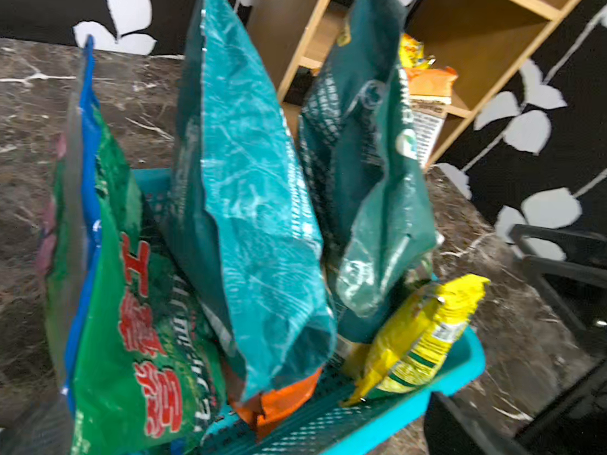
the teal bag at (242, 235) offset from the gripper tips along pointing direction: 6.1 cm.
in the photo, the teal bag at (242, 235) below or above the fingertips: Above.
